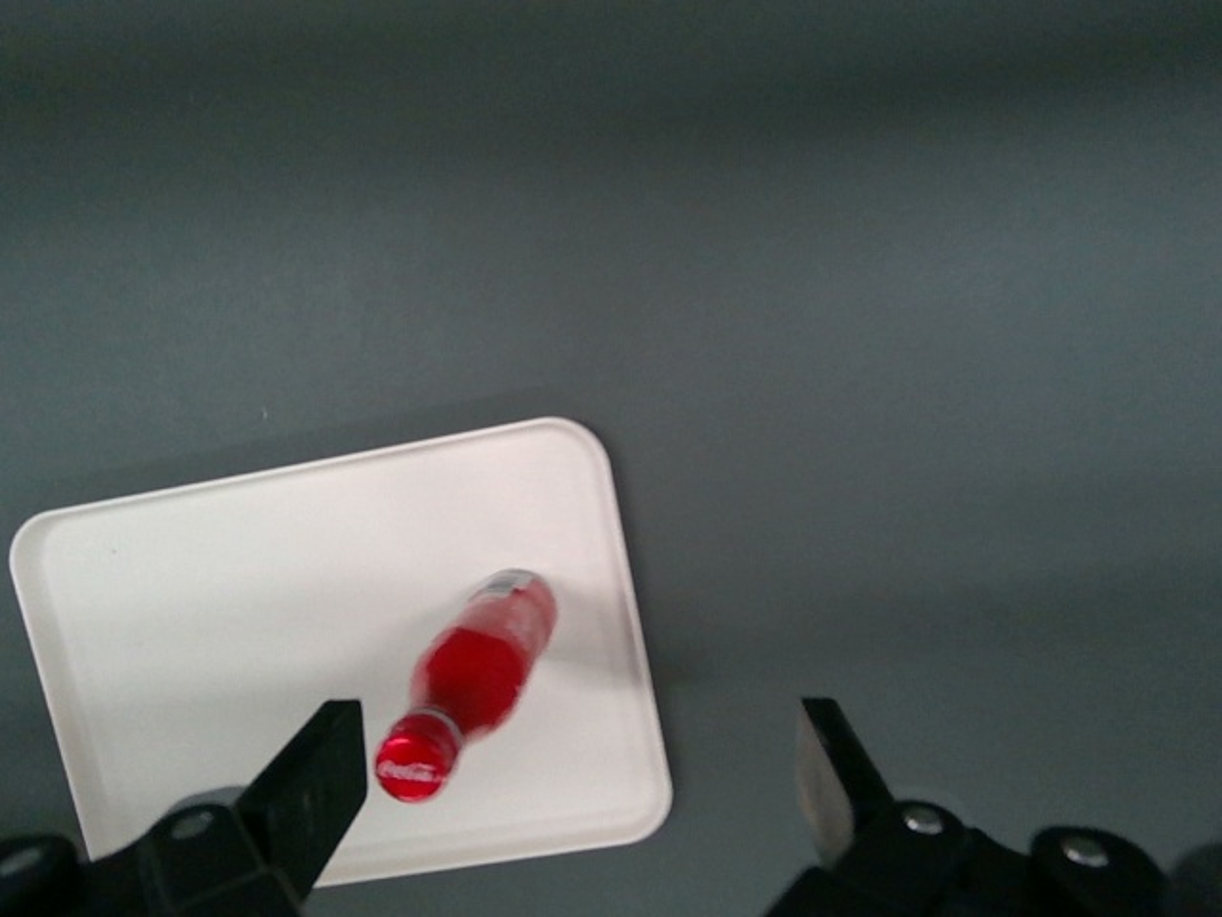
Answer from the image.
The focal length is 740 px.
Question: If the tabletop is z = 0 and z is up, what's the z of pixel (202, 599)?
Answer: It's 0 mm up.

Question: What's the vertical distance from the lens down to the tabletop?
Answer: It's 425 mm up.

